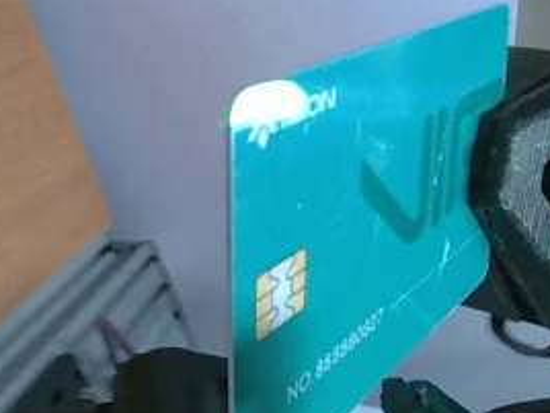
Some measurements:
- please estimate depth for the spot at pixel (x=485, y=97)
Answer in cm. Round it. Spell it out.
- Fourteen centimetres
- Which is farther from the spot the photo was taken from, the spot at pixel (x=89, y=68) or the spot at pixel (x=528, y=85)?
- The spot at pixel (x=89, y=68)
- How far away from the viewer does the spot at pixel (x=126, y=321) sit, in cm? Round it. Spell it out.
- Sixty-seven centimetres
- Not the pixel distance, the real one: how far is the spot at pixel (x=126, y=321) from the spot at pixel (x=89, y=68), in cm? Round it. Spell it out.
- Twenty-three centimetres
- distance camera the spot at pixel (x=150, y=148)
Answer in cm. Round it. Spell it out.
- Seventy-two centimetres
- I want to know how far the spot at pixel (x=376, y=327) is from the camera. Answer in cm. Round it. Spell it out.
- Twelve centimetres
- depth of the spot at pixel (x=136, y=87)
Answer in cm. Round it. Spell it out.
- Seventy-one centimetres
